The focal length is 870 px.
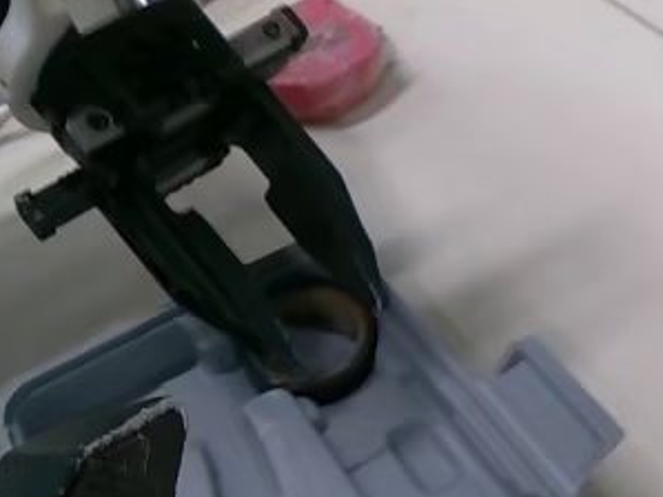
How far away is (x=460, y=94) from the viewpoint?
0.36 metres

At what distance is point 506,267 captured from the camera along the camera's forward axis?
29.0 centimetres

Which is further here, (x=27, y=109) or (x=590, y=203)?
(x=590, y=203)

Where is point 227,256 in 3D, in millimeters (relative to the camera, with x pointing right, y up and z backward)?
(-29, -3, -251)

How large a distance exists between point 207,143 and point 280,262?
42 mm

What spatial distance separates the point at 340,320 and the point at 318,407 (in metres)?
0.03

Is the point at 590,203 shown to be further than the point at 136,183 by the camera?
Yes

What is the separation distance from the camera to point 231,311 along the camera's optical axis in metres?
0.25

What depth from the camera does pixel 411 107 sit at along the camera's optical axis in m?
0.36

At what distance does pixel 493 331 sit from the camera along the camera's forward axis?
27.1cm

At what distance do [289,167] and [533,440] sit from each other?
0.10m

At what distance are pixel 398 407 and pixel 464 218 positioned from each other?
0.287 feet

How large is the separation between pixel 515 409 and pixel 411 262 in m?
0.08

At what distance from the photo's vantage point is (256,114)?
260 millimetres

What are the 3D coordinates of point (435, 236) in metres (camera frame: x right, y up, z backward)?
(0.036, 0.004, -0.303)

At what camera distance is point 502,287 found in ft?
0.93

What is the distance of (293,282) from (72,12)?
0.10 m

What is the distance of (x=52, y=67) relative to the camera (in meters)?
0.24

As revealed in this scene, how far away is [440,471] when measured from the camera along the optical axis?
231 millimetres

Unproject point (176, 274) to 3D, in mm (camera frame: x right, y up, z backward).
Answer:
(-43, -7, -247)
